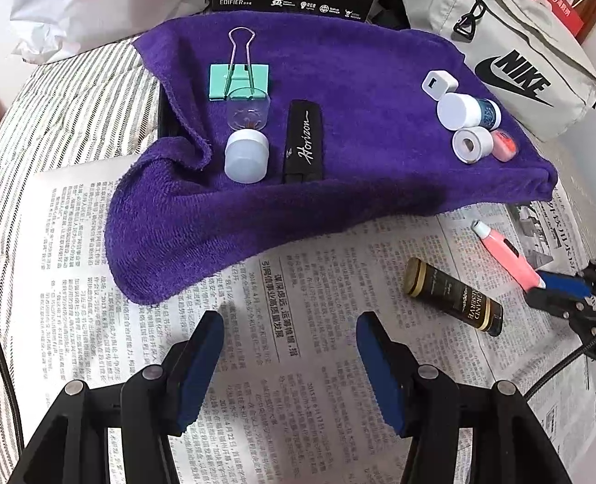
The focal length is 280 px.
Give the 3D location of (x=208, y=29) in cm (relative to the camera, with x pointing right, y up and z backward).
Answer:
(-7.6, 18.5, -18.5)

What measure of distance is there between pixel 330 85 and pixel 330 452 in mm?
250

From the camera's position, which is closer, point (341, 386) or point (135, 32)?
point (341, 386)

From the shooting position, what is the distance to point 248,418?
0.105 metres

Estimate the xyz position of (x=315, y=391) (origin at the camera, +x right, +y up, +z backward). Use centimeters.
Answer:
(0.8, -6.8, -11.7)

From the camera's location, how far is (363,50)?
0.245m

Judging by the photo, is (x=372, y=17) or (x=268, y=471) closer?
(x=268, y=471)

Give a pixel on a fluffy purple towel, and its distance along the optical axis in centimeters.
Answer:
[340, 62], 23.1 centimeters

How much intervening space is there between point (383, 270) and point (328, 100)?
0.442ft

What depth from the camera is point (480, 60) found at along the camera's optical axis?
262mm

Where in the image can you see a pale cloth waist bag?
(501, 40)

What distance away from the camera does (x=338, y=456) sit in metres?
0.102

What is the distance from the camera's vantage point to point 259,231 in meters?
0.125

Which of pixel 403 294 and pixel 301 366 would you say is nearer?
pixel 301 366

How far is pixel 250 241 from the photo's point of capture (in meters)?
0.128

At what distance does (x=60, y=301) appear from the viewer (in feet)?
0.341

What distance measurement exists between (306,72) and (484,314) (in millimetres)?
227

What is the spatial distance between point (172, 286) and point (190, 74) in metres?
0.149

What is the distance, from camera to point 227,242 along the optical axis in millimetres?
120
